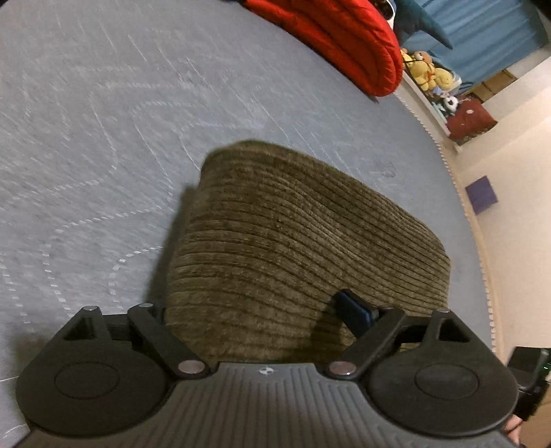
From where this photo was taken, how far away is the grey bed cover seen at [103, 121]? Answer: 15.9 cm.
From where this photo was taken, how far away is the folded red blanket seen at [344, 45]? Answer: 63.1 cm.
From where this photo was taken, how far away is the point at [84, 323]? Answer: 7.4 cm.
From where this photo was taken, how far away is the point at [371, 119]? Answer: 59.9 cm.
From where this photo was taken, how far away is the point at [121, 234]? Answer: 13.9 cm.
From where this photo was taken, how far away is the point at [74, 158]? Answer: 13.4 cm.
